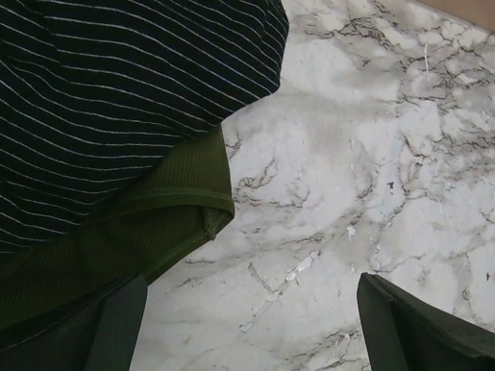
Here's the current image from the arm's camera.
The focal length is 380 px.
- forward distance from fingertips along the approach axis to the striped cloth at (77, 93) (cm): 4.1
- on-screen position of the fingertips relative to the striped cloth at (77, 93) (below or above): below
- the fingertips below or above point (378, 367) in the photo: above
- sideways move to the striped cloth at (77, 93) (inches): 2.4 left
